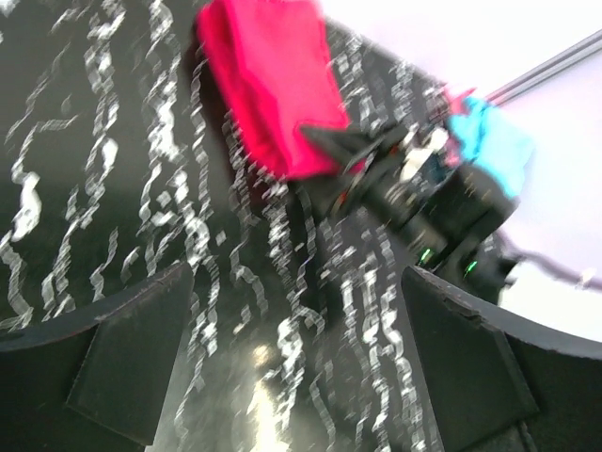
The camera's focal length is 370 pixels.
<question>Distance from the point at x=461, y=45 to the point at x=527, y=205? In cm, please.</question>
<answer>roughly 36.2 cm</answer>
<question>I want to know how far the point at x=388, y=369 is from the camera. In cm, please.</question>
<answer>roughly 47.6 cm</answer>
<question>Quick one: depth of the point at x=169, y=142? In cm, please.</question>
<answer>roughly 38.5 cm</answer>
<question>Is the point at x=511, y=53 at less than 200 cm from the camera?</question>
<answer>yep</answer>
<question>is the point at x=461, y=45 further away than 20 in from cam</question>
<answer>yep</answer>
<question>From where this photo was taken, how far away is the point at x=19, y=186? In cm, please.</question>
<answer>roughly 29.4 cm</answer>
